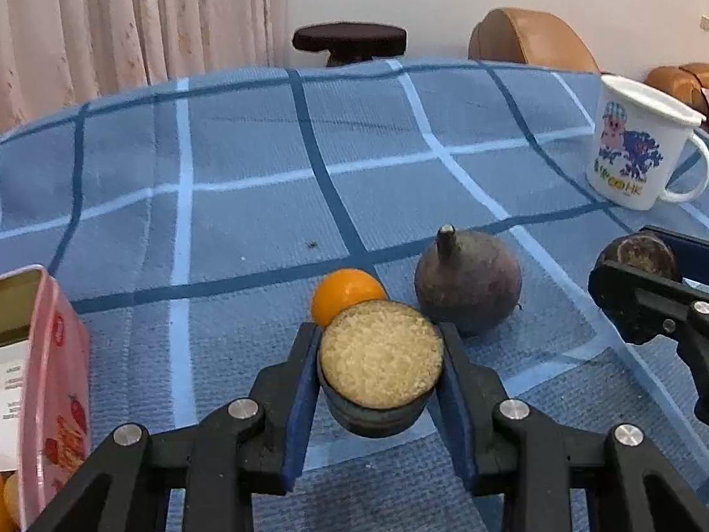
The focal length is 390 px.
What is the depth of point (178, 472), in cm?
6.2
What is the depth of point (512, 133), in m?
0.359
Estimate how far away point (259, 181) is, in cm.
28.4
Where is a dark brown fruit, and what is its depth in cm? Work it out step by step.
Location: (467, 276)
Opposite edges: (420, 258), (517, 303)
Size in pixels = √((517 - 420)² + (303 - 258)²) = 107 px
Physical size ≈ 4.8 cm
Depth = focal length · physical size / size in pixels = 390 · 4.8 / 107 = 17.5 cm
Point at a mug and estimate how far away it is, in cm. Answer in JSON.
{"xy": [644, 129], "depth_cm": 24.5}
